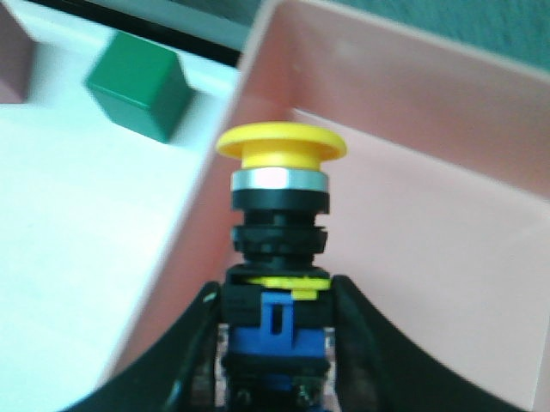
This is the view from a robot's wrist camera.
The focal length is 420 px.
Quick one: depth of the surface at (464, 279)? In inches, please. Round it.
Maybe 12 in.
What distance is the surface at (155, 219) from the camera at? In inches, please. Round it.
The surface at (155, 219) sits about 12 in away.
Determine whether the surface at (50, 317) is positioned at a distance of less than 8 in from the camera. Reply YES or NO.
NO
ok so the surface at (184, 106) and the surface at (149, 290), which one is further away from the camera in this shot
Looks like the surface at (184, 106).
